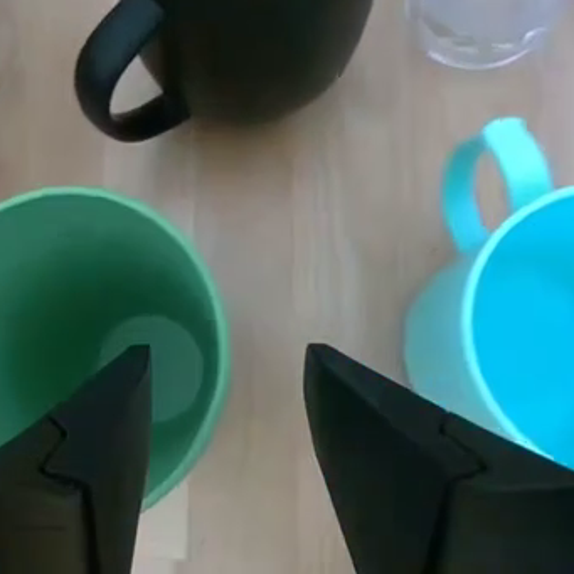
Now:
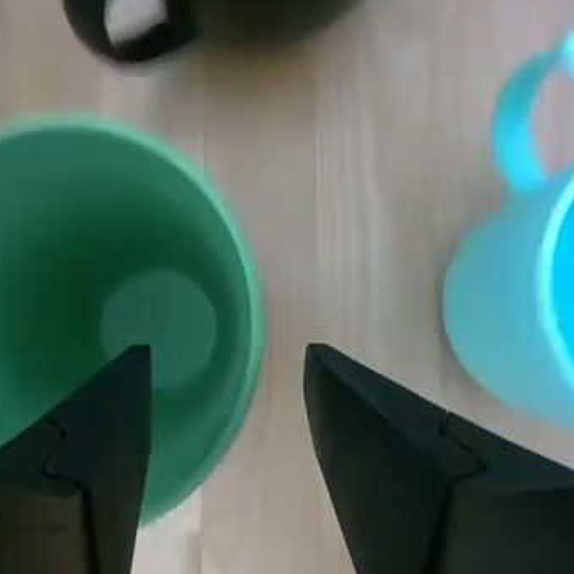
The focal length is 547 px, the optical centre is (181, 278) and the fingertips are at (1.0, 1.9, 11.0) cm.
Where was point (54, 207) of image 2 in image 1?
[63, 267]
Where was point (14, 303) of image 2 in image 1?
[25, 346]
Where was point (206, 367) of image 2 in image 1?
[192, 405]
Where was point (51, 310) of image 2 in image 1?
[55, 354]
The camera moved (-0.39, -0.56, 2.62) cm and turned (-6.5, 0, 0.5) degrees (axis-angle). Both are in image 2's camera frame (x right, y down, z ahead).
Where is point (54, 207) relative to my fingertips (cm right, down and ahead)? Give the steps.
In image 1: (63, 267)
Lens distortion: small
With the camera's turn undone = (63, 267) rotated by (6.5, 0, -0.5) degrees = (62, 206)
Parallax in x = 62 - 54 = 8 px, too small to triangulate
Estimated depth ≈ 14.4 cm
Right of the camera = (x - centre x) × depth / focal length = (54 - 181) × 14.4 / 547 = -3.3 cm
Down from the camera = (y - centre y) × depth / focal length = (207 - 278) × 14.4 / 547 = -1.9 cm
Offset = (right, down, depth) - fingertips = (-3.3, -1.9, 14.4) - (1.0, 1.9, 11.0) = (-4.3, -3.8, 3.4) cm
Would closing now pinch that exact spot? no
